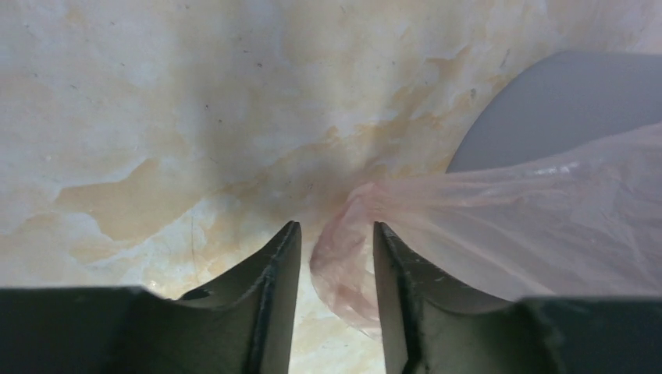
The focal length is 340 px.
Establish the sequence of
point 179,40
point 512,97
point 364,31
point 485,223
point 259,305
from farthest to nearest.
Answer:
point 512,97
point 485,223
point 364,31
point 179,40
point 259,305

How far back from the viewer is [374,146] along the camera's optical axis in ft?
0.529

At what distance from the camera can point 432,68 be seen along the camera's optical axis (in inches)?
6.22

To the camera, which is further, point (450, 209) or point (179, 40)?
point (450, 209)

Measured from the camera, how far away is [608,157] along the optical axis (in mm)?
142

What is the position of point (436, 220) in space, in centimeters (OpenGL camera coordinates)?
(5.0, -1.6, -16.8)

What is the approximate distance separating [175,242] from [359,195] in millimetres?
85

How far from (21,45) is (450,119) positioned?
170 millimetres

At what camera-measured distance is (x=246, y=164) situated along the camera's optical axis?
132mm

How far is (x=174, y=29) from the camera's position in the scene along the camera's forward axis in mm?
101

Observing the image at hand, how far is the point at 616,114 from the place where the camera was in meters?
0.147

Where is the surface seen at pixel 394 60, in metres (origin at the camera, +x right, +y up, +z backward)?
(0.025, 0.055, -0.145)

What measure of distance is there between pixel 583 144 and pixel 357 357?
195 mm

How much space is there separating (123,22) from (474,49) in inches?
5.86

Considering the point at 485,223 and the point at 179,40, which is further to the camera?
the point at 485,223

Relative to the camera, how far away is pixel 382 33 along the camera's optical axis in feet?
0.449

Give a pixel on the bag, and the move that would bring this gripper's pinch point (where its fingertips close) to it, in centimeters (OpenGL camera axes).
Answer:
(500, 222), offset (7.7, 0.3, -0.9)

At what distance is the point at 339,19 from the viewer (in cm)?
12.5
